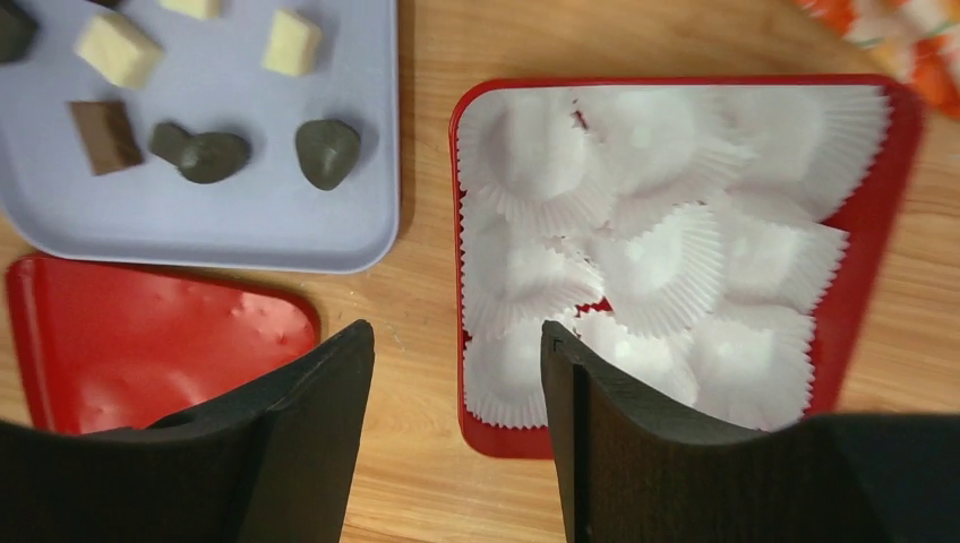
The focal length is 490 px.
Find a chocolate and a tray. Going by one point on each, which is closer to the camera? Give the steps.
Chocolate: at (114, 155), depth ≈ 24.2 cm
Tray: at (255, 221), depth ≈ 27.1 cm
Compare the depths: 24.2 < 27.1
Closer to the camera: chocolate
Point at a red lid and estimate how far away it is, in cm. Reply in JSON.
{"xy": [142, 342], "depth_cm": 30.5}
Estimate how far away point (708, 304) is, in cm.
25.1
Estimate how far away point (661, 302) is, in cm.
26.7
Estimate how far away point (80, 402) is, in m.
0.33
